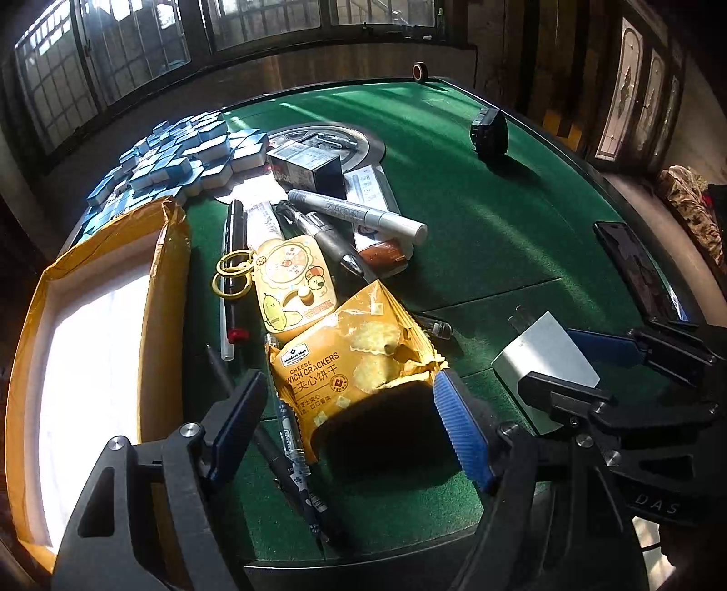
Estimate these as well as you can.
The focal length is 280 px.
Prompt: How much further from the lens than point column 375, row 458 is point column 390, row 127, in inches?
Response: about 8.9 in

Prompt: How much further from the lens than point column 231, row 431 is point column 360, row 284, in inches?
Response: about 3.4 in

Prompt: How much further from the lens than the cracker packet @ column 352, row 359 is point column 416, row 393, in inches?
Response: about 0.8 in

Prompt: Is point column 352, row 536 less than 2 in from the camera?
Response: nope

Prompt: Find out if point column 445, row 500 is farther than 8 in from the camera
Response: nope

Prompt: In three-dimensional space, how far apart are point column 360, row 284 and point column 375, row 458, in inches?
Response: about 3.8 in

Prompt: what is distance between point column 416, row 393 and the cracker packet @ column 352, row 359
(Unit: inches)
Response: about 1.9 in

